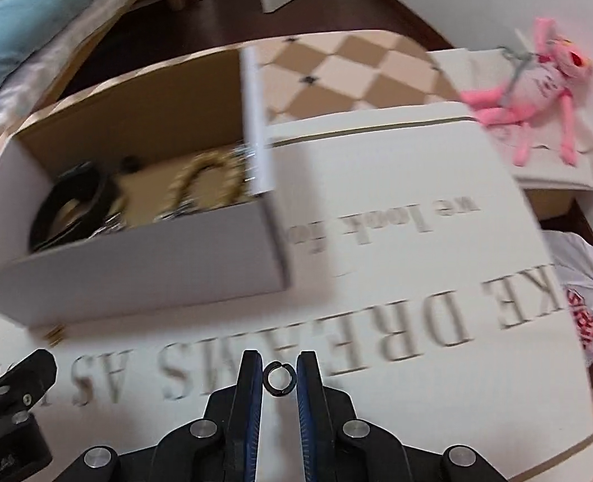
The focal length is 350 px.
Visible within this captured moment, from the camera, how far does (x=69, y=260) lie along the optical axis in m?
0.119

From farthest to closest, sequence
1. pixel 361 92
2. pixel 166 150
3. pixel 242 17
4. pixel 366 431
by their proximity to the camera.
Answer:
pixel 242 17
pixel 361 92
pixel 166 150
pixel 366 431

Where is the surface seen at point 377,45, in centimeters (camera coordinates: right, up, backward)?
(8.2, 19.6, -30.0)

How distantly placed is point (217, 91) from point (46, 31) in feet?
2.116

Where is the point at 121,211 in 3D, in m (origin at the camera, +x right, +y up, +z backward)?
(-0.116, 0.022, -0.210)

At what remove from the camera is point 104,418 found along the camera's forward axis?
0.139m

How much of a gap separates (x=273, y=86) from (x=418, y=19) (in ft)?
4.288

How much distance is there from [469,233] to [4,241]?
0.281 meters

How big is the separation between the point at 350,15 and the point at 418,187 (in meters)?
1.554

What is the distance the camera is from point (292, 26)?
1.322 metres

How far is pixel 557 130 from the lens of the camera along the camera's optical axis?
0.553 m

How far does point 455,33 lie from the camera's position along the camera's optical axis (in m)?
0.946

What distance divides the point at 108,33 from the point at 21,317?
7.781ft

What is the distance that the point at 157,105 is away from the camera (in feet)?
0.636

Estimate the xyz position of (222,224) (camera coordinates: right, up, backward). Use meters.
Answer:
(-0.026, 0.006, -0.118)

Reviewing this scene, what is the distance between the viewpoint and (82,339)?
16.4 centimetres

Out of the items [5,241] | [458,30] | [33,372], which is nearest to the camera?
[33,372]

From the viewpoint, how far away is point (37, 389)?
4.17 inches

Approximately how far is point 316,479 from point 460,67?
0.858 m

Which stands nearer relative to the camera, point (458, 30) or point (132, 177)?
point (132, 177)

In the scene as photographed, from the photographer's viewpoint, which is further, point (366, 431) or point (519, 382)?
point (519, 382)

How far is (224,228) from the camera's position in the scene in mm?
120

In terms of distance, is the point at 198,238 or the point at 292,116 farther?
the point at 292,116
